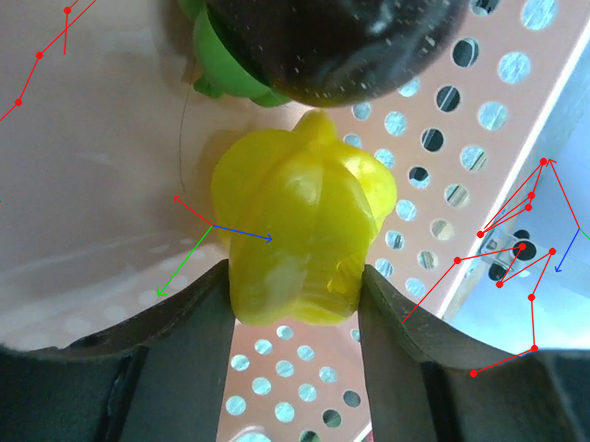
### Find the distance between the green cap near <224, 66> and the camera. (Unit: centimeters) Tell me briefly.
The green cap near <224, 66> appears at a camera distance of 9.0 cm.

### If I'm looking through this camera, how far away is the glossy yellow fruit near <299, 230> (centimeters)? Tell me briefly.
Looking through the camera, the glossy yellow fruit near <299, 230> is about 10.9 cm away.

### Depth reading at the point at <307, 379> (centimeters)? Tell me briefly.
Measured from the camera, the point at <307, 379> is 19.2 cm away.

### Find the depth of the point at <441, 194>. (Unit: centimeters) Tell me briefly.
In this image, the depth of the point at <441, 194> is roughly 14.2 cm.

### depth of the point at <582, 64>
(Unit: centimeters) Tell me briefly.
The point at <582, 64> is at a depth of 51.0 cm.

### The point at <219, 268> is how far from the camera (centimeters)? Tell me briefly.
The z-distance from the camera to the point at <219, 268> is 13.2 cm.

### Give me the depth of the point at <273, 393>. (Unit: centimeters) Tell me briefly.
The point at <273, 393> appears at a camera distance of 18.4 cm.

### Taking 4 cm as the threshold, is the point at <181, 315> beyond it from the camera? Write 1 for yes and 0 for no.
1

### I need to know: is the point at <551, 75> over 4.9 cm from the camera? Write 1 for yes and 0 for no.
1

